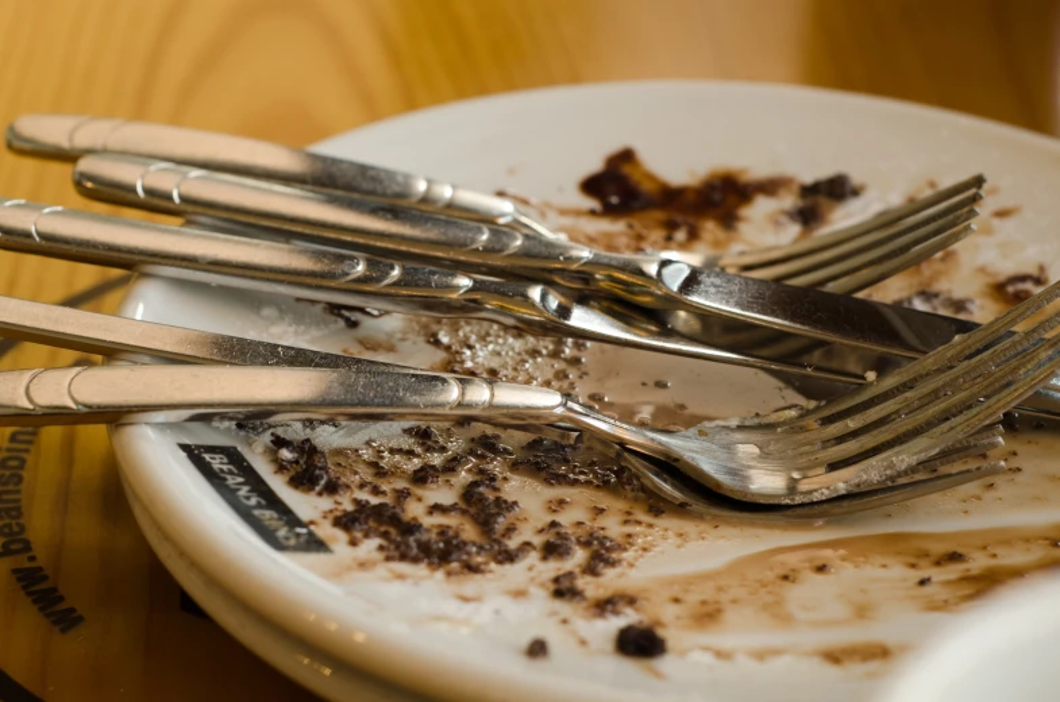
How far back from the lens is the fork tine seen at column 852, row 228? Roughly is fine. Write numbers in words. two hundred eighty-six millimetres
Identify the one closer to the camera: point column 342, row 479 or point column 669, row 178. point column 342, row 479
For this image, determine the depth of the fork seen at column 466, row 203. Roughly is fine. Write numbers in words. two hundred seventy-nine millimetres
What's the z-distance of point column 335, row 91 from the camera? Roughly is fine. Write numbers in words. three hundred sixty-seven millimetres
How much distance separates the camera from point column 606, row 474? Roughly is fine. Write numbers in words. two hundred thirty-eight millimetres
